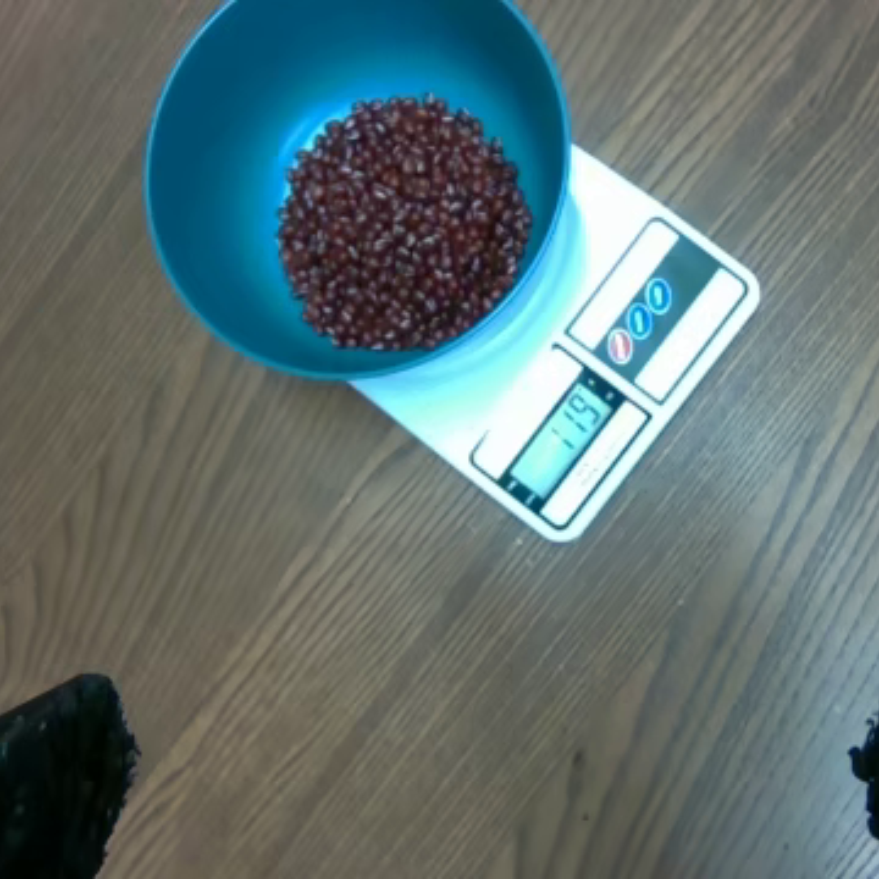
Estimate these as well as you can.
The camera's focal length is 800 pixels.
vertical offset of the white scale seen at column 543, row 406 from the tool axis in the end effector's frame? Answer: down 7.4cm
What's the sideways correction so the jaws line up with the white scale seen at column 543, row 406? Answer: right 1.2cm
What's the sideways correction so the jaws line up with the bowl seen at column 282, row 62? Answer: left 10.0cm
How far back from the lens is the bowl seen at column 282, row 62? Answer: 33.6cm
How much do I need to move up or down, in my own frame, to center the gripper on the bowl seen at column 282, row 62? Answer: up 6.9cm
